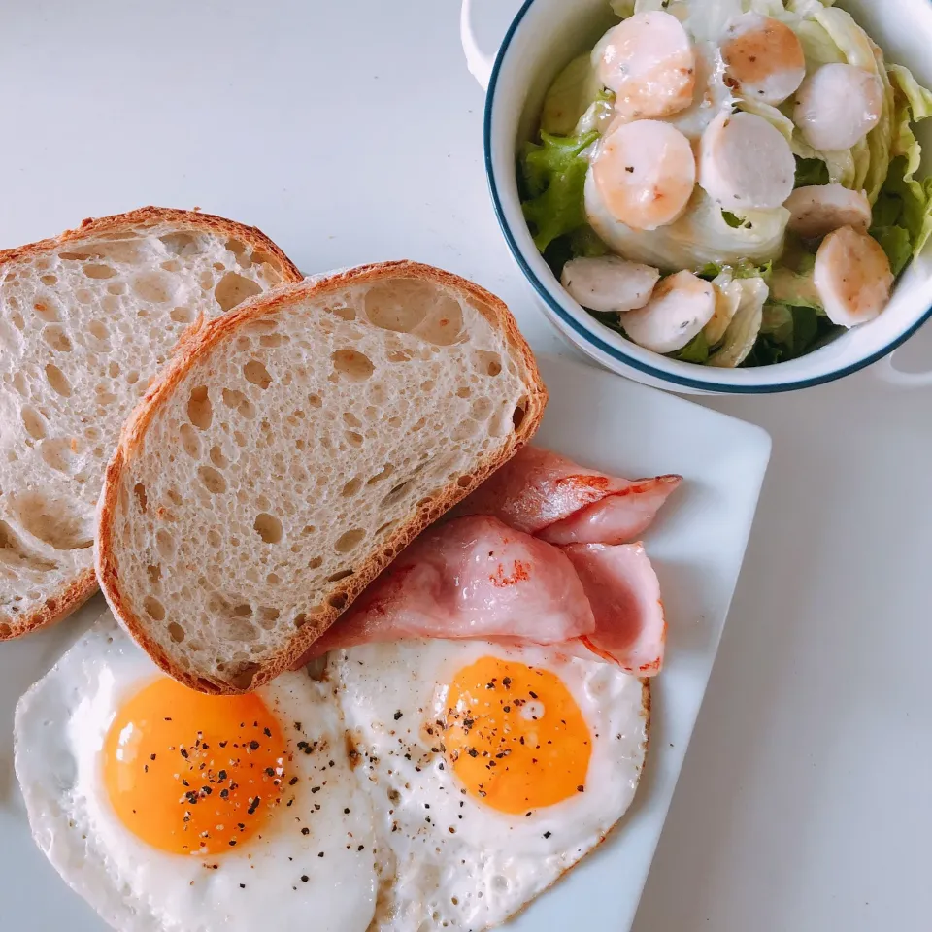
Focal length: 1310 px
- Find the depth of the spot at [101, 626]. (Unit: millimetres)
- 324 millimetres
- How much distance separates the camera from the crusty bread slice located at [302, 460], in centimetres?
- 31.5 centimetres
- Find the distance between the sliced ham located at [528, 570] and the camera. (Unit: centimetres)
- 31.4 centimetres
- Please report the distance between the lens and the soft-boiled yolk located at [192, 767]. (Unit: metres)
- 0.317 metres
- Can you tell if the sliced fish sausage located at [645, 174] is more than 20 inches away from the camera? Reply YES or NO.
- NO
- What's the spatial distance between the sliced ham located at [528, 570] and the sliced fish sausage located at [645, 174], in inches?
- 3.8 inches
